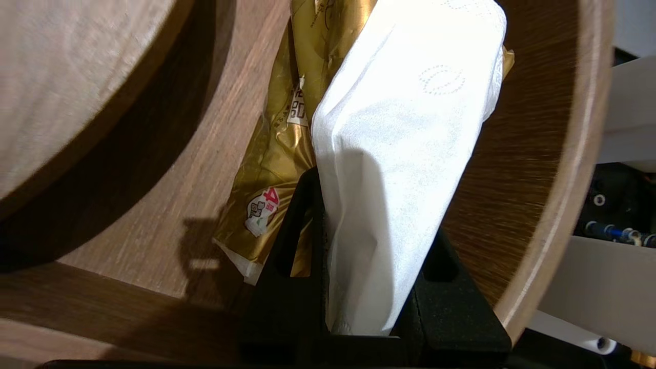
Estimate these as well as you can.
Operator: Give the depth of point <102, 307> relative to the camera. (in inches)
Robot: 6.4 inches
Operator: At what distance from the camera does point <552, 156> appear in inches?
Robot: 6.4 inches
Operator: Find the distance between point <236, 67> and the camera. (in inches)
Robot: 8.2 inches
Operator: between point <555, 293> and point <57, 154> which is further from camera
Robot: point <555, 293>
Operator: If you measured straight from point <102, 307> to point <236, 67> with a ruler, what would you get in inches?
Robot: 5.9 inches
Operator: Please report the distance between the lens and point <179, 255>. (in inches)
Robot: 8.1 inches
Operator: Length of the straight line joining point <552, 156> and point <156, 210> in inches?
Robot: 8.6 inches
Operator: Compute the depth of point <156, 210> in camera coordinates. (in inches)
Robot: 7.9 inches
